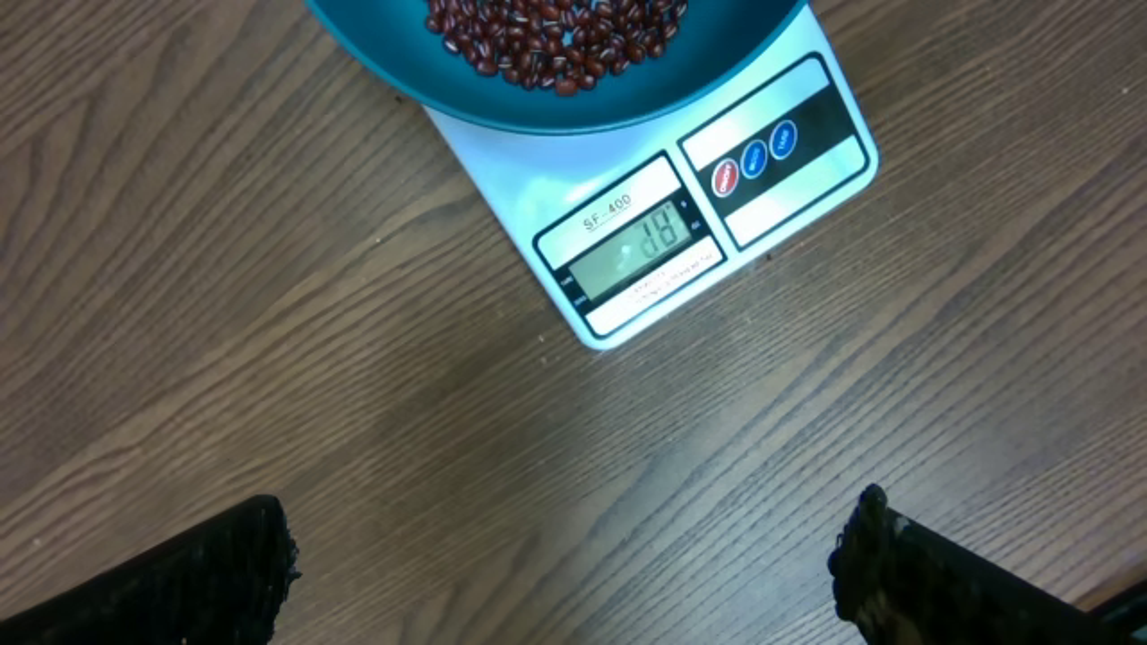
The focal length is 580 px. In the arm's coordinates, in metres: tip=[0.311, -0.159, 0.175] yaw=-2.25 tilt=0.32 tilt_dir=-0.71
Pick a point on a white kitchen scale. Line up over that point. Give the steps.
White kitchen scale: at (642, 206)
Going straight down, the gripper lands at: (569, 340)
Offset right in the image ≈ 0.031 m
Offset up in the image ≈ 0.062 m
Image right, in the arm's axes = (cos(yaw), sin(yaw)) = (cos(-2.25), sin(-2.25)) = (-0.628, -0.778)
Image up, in the arm's axes = (-sin(yaw), cos(yaw)) = (0.778, -0.628)
Move = offset right × image right + offset up × image up = 0.031 × (-0.628, -0.778) + 0.062 × (0.778, -0.628) = (0.029, -0.063) m
Target = tip + move = (0.311, -0.159) + (0.029, -0.063) = (0.340, -0.222) m
Distance to move = √(0.029² + (-0.063)²) = 0.069 m
Already lined up (within 0.02 m)? 0.069 ≥ 0.02, so no
